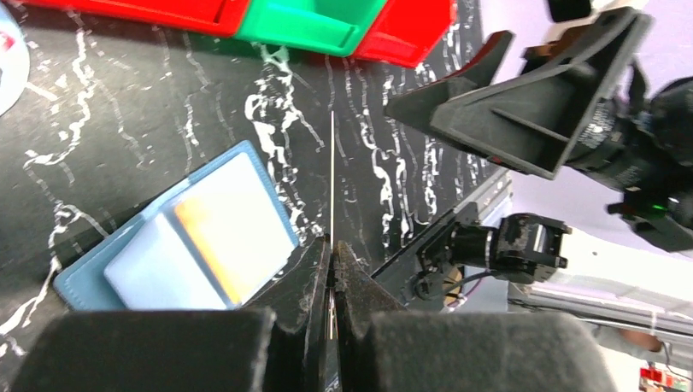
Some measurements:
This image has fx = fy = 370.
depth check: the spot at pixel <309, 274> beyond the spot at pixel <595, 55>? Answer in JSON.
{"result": false}

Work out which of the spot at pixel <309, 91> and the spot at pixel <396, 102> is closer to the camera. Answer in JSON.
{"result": "spot at pixel <396, 102>"}

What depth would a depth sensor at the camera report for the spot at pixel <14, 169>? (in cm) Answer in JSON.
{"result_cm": 18}

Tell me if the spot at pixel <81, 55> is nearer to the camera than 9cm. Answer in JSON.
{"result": false}

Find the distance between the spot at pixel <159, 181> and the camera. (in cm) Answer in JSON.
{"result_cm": 24}

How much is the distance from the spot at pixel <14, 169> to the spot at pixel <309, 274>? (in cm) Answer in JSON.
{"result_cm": 18}

